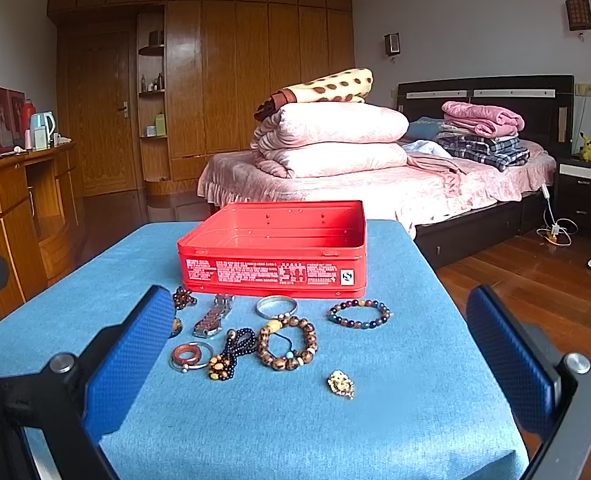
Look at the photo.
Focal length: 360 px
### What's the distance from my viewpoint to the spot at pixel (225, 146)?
About 367.7 cm.

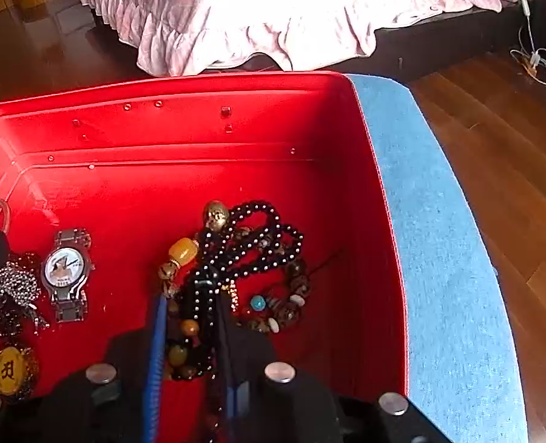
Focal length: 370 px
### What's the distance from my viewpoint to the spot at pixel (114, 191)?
About 23.4 cm.

